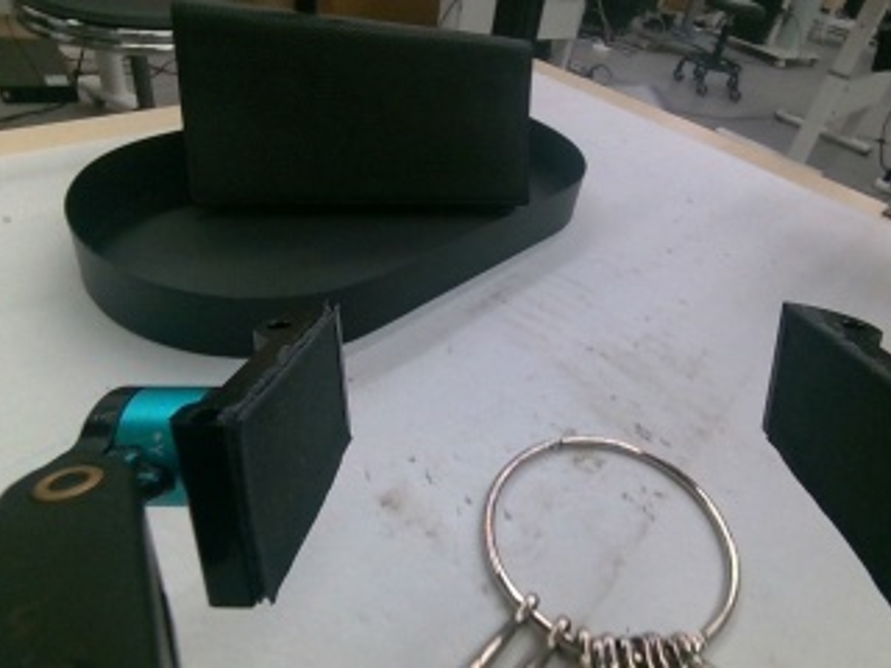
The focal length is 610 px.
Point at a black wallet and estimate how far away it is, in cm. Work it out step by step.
Pixel: (346, 109)
Edges: (182, 102), (527, 102)
Size in pixels = 527 − 182 = 345 px
Real size ≈ 18.2 cm
Depth = focal length × real size / size in pixels = 610 × 18.2 / 345 = 32.2 cm
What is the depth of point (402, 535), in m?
0.19
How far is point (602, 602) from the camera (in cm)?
18.4
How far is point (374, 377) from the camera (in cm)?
24.0
